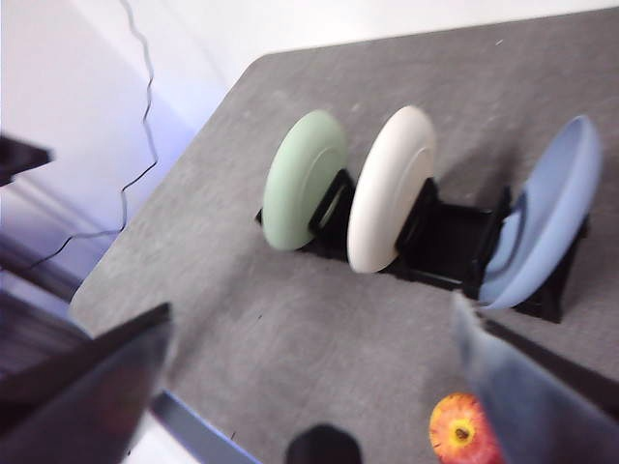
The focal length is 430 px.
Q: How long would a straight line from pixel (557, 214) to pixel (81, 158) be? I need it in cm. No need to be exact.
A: Roughly 132cm.
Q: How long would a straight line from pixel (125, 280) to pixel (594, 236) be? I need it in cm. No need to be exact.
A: Roughly 77cm.
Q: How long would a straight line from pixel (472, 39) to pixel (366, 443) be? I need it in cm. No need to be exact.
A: Roughly 83cm.
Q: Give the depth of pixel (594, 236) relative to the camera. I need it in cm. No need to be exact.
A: Somewhere near 48cm.
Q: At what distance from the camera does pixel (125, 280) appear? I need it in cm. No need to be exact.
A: Pixel (125, 280) sits about 85cm away.
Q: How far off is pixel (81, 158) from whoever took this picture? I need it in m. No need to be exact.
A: I'd estimate 1.29m.
